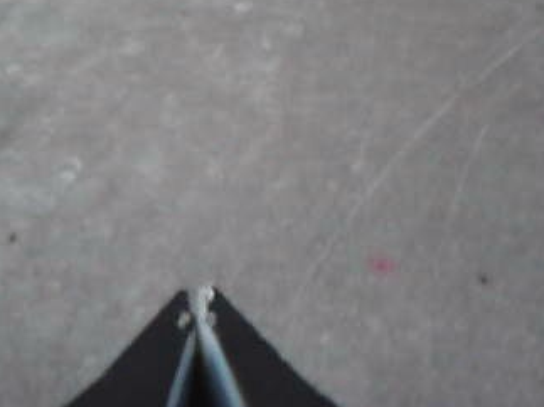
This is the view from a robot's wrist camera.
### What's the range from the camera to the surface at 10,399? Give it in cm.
26.2 cm

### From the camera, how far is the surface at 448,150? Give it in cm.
36.8 cm

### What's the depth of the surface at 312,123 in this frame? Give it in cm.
39.0 cm

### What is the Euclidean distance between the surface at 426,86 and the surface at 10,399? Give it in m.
0.265 m

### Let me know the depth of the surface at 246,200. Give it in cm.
34.4 cm

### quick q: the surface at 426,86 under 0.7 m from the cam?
yes

